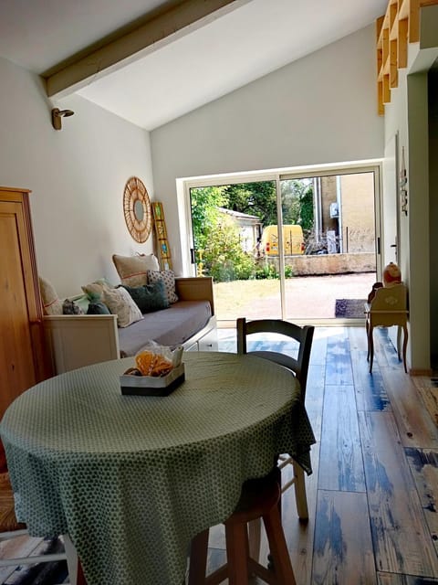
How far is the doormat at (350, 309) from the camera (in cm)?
553.9
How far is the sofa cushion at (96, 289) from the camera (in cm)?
357.4
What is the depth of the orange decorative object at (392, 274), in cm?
386.3
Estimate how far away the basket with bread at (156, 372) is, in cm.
146.0
